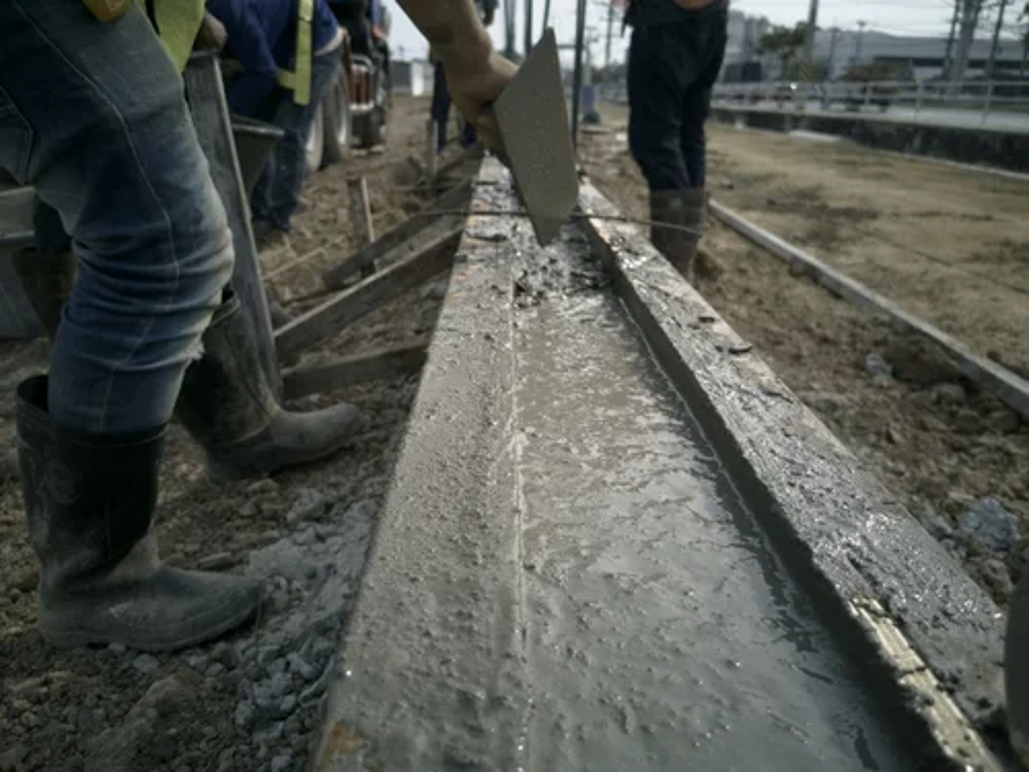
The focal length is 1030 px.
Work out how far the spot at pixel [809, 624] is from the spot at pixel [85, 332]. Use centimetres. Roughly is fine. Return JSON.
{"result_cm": 88}
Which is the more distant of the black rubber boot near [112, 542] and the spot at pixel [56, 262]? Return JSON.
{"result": "spot at pixel [56, 262]"}
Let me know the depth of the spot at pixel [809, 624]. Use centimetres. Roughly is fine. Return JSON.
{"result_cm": 115}
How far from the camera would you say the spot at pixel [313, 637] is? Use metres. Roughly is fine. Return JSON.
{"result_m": 1.33}
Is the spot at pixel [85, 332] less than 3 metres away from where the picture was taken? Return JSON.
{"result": true}
